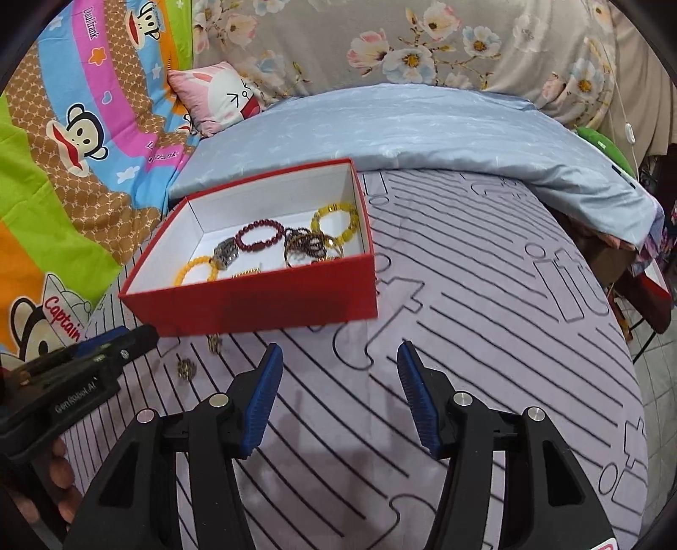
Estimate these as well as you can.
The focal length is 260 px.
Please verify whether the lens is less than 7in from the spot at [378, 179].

nope

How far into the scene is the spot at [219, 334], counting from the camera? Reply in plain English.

The range from the camera to the spot at [219, 334] is 8.6in.

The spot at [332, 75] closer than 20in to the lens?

nope

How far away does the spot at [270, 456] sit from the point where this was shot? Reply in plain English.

Along the camera's viewing axis, the spot at [270, 456] is 5.6in out.

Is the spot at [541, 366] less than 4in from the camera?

nope

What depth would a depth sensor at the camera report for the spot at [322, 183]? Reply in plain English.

From the viewpoint of this photo, the spot at [322, 183] is 12.0in away.

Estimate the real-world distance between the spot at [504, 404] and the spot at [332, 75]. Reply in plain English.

A straight line from the spot at [504, 404] to the spot at [332, 75] would be 47.9in long.

